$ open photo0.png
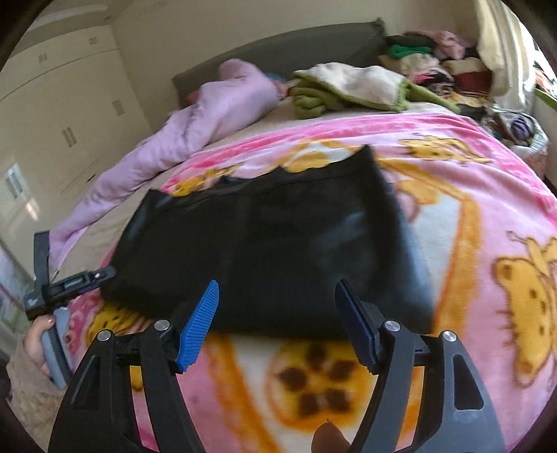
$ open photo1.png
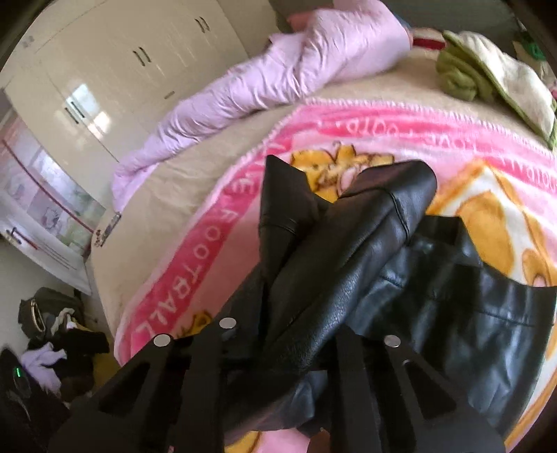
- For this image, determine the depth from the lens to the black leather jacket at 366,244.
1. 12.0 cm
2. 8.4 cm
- 2. 8.4 cm
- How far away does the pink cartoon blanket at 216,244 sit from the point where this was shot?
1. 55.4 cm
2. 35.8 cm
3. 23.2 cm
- 2. 35.8 cm
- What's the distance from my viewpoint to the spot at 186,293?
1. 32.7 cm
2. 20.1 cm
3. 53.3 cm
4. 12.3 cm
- 1. 32.7 cm
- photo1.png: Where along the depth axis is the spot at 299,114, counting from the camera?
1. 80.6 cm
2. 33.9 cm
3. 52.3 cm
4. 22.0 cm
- 3. 52.3 cm
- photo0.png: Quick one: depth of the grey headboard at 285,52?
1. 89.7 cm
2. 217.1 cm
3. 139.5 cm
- 3. 139.5 cm
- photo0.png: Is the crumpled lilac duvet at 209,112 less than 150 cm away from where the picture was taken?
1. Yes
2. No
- 1. Yes
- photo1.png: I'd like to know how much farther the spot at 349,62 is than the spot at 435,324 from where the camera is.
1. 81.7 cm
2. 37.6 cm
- 2. 37.6 cm
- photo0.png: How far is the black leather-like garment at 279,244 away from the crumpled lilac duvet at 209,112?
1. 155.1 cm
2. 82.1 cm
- 2. 82.1 cm
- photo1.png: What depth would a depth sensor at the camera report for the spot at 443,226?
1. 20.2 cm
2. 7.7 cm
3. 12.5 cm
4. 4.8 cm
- 1. 20.2 cm
